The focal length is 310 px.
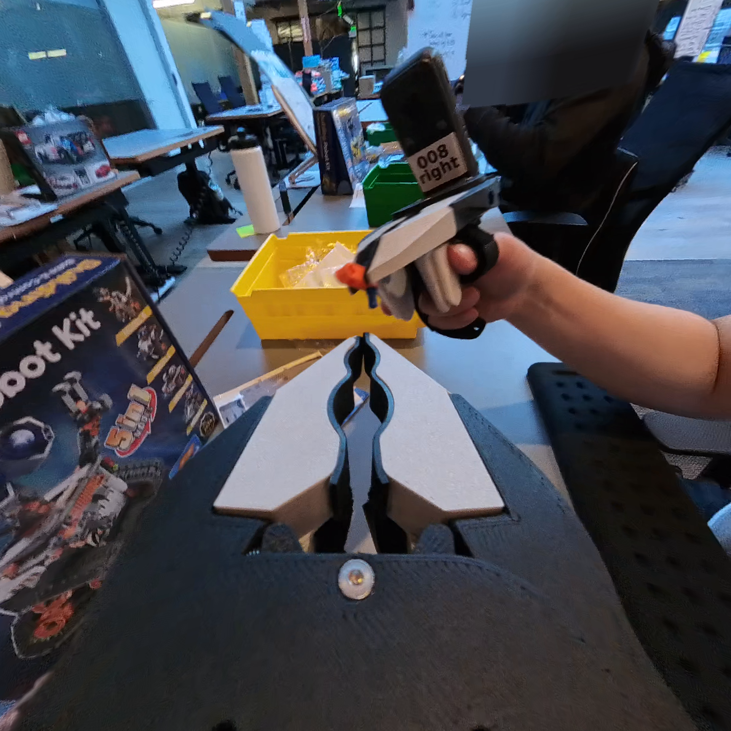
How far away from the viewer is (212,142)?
258.4 cm

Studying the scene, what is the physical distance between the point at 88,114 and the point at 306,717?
6241 millimetres

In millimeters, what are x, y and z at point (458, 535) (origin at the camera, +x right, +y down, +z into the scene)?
(18, 33, 60)

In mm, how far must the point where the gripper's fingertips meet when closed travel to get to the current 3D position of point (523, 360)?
378

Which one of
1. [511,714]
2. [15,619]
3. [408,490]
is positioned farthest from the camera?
[15,619]

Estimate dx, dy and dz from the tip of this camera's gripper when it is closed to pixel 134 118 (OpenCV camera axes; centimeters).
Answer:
(-345.9, -367.3, 443.4)

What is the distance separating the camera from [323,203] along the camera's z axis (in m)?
0.975

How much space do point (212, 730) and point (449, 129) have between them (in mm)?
288

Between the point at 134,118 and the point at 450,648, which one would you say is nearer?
the point at 450,648

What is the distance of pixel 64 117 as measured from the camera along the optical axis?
173.0cm

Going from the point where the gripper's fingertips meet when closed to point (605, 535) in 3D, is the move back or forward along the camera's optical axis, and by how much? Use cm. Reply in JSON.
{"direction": "forward", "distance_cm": 11.4}

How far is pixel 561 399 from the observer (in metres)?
0.372

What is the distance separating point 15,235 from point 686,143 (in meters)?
2.382

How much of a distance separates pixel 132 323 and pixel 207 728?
301mm

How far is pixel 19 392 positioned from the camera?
0.190 metres

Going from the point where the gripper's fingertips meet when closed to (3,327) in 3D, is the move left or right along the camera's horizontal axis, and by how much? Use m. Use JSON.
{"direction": "left", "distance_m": 0.219}

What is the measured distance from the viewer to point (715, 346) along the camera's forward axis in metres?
0.286

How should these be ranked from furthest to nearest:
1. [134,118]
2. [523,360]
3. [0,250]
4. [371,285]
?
[134,118]
[0,250]
[523,360]
[371,285]

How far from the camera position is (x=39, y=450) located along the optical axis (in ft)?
0.661

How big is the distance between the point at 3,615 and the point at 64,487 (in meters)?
0.074

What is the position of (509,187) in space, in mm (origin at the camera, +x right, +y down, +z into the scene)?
(435, -537, 924)

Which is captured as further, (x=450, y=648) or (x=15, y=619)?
(x=15, y=619)

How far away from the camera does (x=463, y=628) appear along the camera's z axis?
4.5cm

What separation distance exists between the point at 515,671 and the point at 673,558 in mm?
330

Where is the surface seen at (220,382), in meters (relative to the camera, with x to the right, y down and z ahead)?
(-0.218, 0.025, 0.459)

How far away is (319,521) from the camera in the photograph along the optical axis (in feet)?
0.247

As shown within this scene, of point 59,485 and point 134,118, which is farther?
point 134,118
